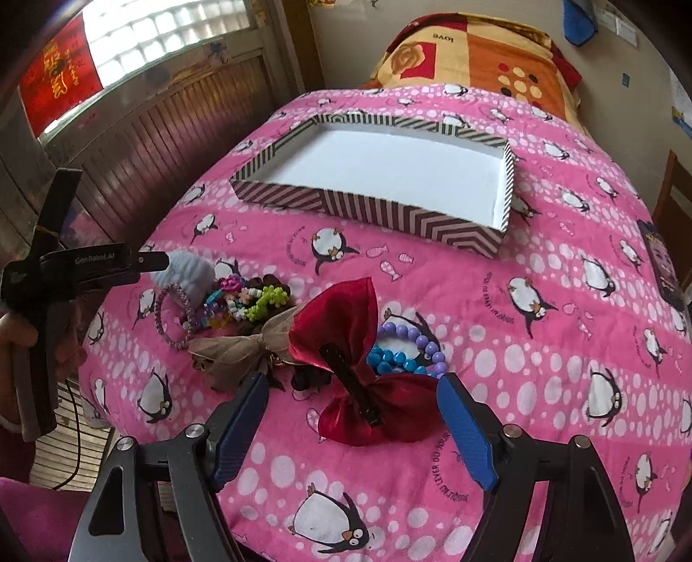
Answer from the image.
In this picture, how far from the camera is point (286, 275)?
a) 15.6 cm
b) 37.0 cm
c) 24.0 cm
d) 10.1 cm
c)

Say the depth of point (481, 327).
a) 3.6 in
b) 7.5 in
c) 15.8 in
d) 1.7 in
b)

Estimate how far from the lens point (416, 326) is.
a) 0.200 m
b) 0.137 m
a)

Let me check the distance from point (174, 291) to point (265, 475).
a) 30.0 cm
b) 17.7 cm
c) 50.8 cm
b)

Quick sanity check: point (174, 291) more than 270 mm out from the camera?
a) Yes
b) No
b)

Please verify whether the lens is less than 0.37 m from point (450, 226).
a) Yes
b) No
a)

